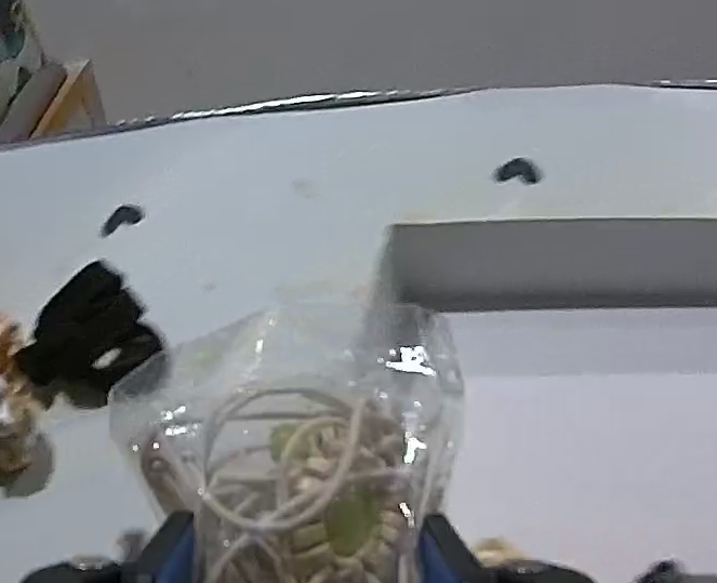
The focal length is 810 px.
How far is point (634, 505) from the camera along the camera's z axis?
12.79 inches

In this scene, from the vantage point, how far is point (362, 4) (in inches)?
46.29

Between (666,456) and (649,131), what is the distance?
0.254 metres

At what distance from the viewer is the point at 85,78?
1.279 m

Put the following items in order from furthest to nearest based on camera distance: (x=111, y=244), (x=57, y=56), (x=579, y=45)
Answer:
1. (x=57, y=56)
2. (x=579, y=45)
3. (x=111, y=244)

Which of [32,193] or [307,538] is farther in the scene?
[32,193]

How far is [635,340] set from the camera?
387 mm

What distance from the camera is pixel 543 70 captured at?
47.94 inches

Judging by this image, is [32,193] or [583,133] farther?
[32,193]

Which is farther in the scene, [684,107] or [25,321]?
[684,107]

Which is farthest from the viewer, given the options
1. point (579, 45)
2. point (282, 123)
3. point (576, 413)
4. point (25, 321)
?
point (579, 45)

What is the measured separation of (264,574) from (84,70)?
1.307 m

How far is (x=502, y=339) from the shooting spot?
402 mm

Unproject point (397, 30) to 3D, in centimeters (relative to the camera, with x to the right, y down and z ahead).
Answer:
(6.3, -40.4, 120.1)

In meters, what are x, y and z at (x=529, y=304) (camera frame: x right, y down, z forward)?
(0.090, 0.006, 0.416)

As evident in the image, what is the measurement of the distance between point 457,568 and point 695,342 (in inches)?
12.55

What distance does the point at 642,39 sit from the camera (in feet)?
3.802

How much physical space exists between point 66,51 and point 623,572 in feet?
4.135

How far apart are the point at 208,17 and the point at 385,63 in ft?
0.955

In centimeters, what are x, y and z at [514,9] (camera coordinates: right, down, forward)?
(23.9, -42.9, 115.4)

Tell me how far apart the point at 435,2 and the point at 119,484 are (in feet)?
3.203

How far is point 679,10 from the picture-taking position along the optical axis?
3.672ft

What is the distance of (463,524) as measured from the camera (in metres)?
0.334
